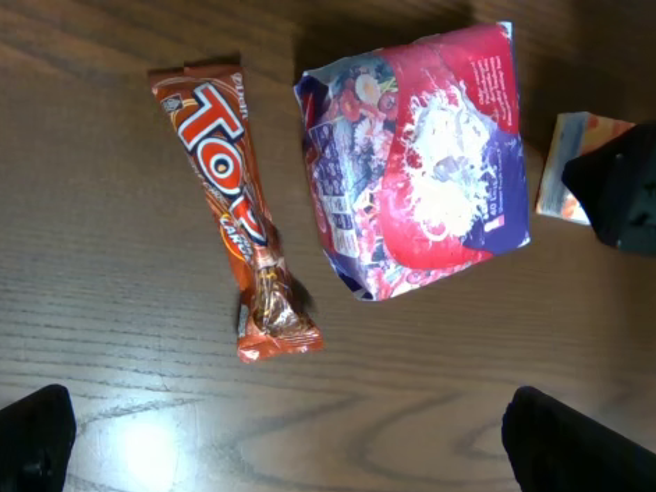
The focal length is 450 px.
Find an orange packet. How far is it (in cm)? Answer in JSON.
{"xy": [198, 92], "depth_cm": 23.4}
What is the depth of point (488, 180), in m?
0.252
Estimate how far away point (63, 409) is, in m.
0.092
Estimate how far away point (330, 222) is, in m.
0.254
